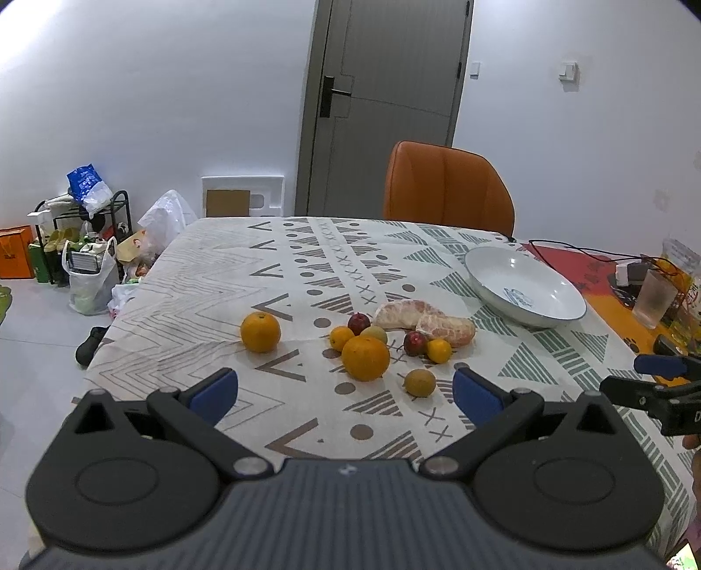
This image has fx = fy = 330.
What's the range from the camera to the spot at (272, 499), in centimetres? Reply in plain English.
That's 4.6 centimeters.
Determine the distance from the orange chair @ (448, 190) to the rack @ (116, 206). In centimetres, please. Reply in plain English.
My estimate is 167.2 centimeters.
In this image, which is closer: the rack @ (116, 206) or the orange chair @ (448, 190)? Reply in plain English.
The orange chair is nearer.
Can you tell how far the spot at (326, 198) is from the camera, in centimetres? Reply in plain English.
180.5 centimeters.
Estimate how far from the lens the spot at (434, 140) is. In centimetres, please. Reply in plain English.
173.9 centimeters, roughly.
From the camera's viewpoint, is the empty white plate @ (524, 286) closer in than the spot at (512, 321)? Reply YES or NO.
NO
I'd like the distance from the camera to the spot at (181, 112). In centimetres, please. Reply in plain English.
136.5 centimeters.
